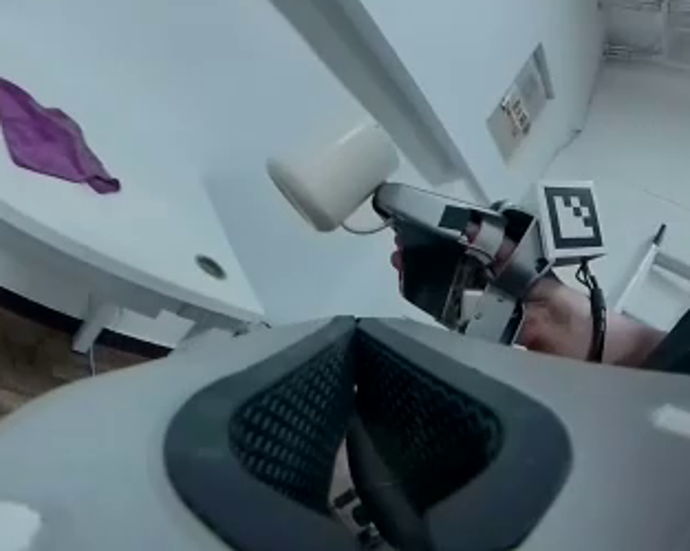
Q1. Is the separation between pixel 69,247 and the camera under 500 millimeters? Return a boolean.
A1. True

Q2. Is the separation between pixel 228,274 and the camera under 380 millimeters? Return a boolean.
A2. False

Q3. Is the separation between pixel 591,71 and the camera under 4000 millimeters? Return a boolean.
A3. True

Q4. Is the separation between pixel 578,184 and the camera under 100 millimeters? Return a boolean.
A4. False

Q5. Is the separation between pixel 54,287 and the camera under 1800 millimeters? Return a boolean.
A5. True

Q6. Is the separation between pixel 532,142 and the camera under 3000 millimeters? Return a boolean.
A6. True

